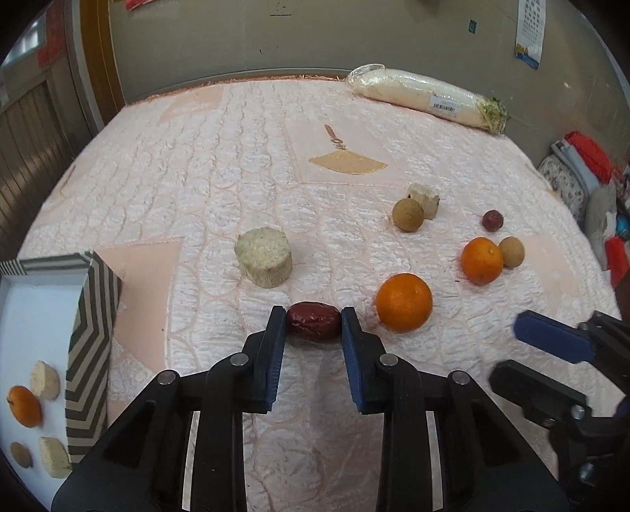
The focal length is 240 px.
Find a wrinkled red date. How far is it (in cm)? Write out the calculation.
Location: (311, 320)
Opposite edges: (311, 339), (315, 302)
Size in the image = √((315 - 311)² + (339 - 302)²) = 37 px
Actual size ≈ 1.8 cm
Depth = focal length × actual size / size in the image = 240 × 1.8 / 37 = 11.7 cm
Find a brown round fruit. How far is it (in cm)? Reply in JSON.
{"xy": [493, 219], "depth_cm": 17.5}
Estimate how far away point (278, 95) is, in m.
0.324
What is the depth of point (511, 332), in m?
0.127
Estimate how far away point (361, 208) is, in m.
0.183
